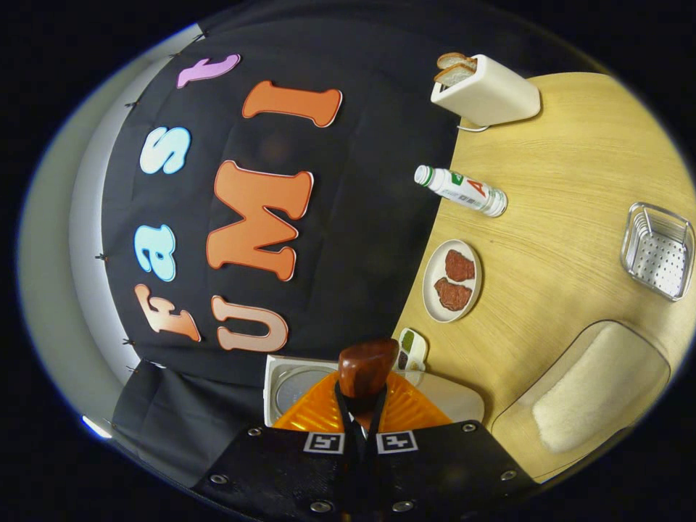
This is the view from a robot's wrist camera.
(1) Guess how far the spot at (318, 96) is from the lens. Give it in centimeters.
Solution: Around 52.8 centimeters.
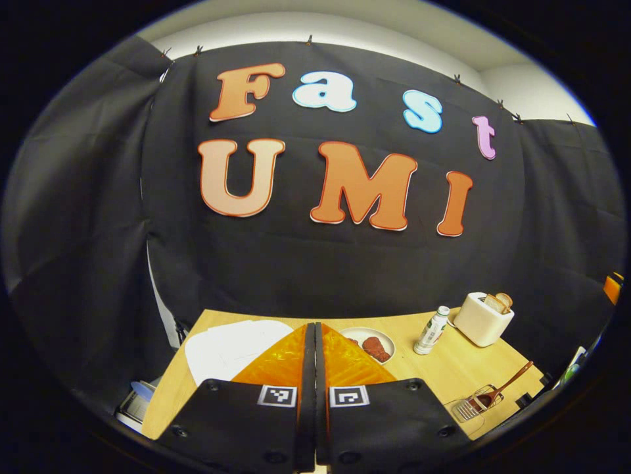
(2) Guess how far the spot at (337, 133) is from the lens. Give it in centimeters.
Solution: Around 64.1 centimeters.
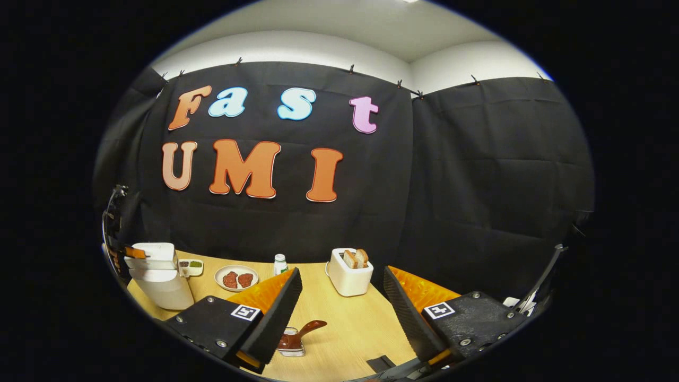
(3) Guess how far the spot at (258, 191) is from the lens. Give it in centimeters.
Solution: Around 77.0 centimeters.
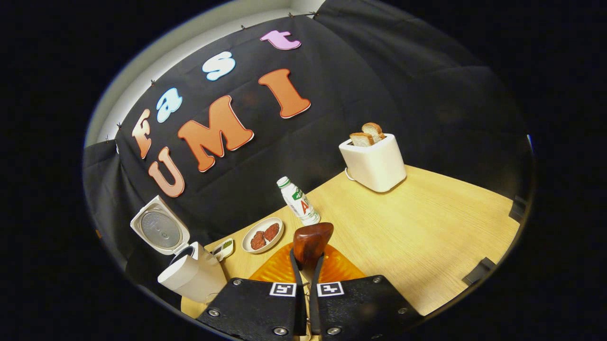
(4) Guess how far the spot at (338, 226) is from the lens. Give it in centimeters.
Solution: Around 39.0 centimeters.
